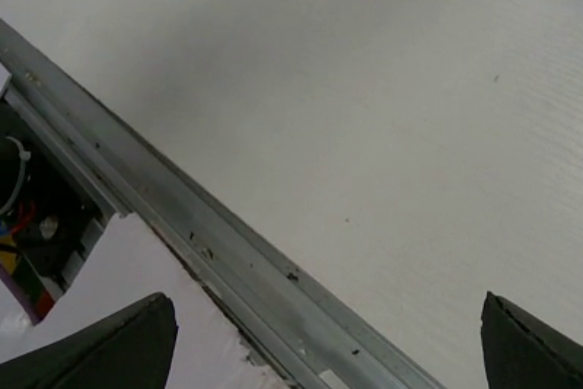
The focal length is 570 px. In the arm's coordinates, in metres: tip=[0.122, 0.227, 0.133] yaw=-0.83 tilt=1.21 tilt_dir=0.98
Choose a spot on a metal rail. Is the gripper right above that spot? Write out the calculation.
Metal rail: pixel (322, 353)
Where the gripper would land: (484, 343)
Gap right in the image ≈ -0.091 m
Gap up in the image ≈ -0.001 m
Image right, in the arm's axes = (cos(yaw), sin(yaw)) = (cos(-0.83), sin(-0.83)) = (0.675, -0.738)
Image up, in the arm's axes = (-sin(yaw), cos(yaw)) = (0.738, 0.675)
Move = gap right × image right + gap up × image up = -0.091 × (0.675, -0.738) + (-0.001) × (0.738, 0.675) = (-0.062, 0.066) m
Goal = tip + move = (0.122, 0.227) + (-0.062, 0.066) = (0.060, 0.293) m
Distance to move = √((-0.062)² + 0.066²) = 0.091 m
Lined up (within 0.02 m)? 0.091 ≥ 0.02, so no
